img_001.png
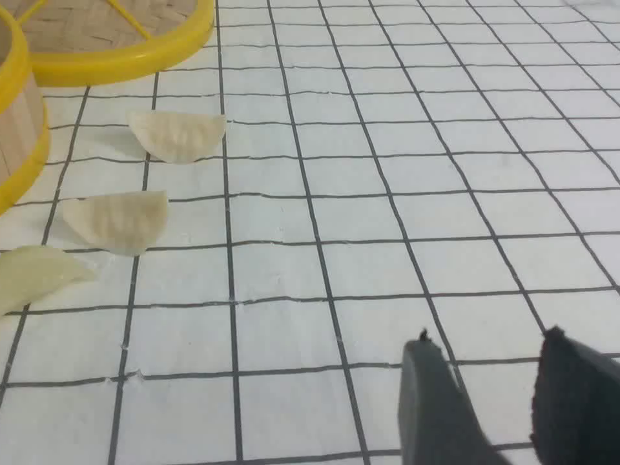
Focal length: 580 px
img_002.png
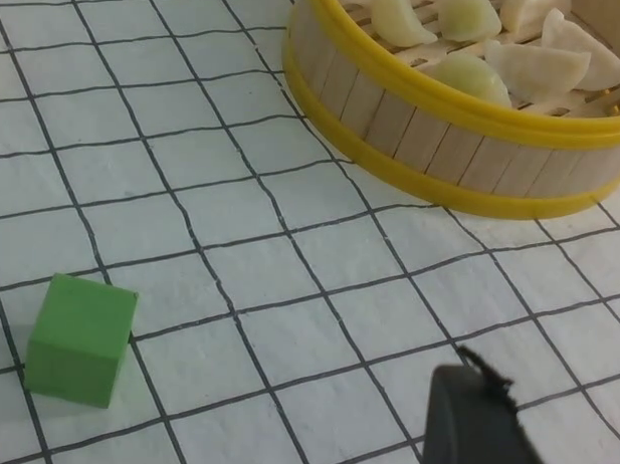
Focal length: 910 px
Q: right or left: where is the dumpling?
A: right
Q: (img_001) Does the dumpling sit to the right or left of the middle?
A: left
